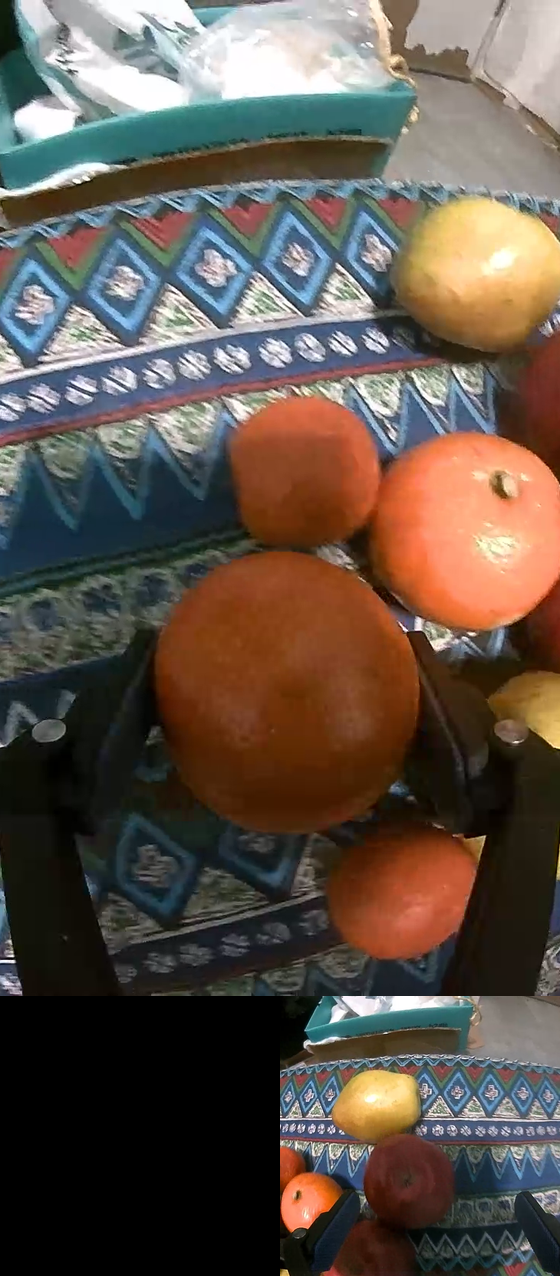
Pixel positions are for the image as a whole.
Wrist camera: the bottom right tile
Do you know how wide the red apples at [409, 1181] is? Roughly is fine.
approx. 6 cm
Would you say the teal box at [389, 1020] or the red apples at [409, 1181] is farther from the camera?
the teal box
